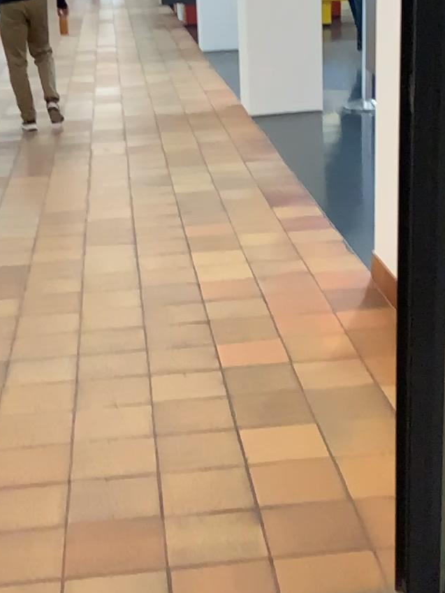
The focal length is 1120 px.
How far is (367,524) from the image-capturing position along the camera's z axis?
9.38 ft

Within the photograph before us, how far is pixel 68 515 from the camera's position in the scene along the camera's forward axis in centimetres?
296

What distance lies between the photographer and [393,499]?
2.39 m

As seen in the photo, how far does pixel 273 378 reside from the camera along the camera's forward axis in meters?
3.80

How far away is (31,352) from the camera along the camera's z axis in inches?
162

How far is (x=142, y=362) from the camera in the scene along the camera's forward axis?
3.97m
